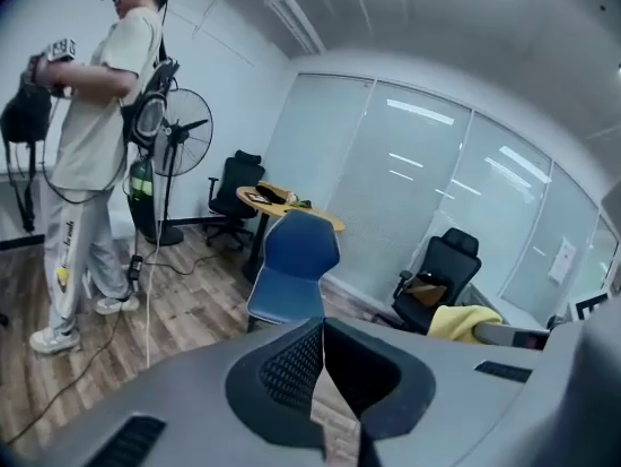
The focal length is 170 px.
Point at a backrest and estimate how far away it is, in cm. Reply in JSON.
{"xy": [302, 245], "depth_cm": 97.9}
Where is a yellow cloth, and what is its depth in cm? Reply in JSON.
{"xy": [452, 323], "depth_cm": 18.1}
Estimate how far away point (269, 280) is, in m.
0.90
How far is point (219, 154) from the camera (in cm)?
174.1
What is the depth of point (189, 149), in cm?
117.2
